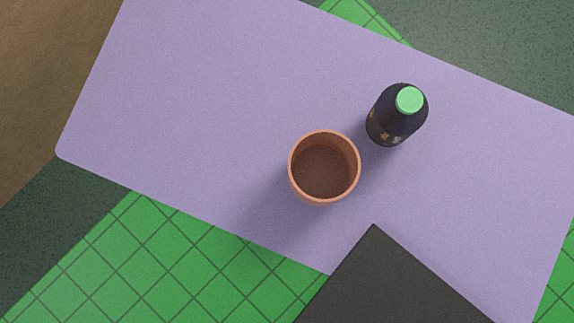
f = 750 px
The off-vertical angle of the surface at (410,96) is 90°.
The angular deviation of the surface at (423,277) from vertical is 90°.
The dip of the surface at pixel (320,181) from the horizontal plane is 0°.
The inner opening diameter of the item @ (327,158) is 8.1 centimeters.
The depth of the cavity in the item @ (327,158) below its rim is 12.6 centimeters.
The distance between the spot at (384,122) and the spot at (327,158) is 14.6 centimeters.
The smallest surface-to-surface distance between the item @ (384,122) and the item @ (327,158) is 4.2 centimeters.
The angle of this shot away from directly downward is 6°.
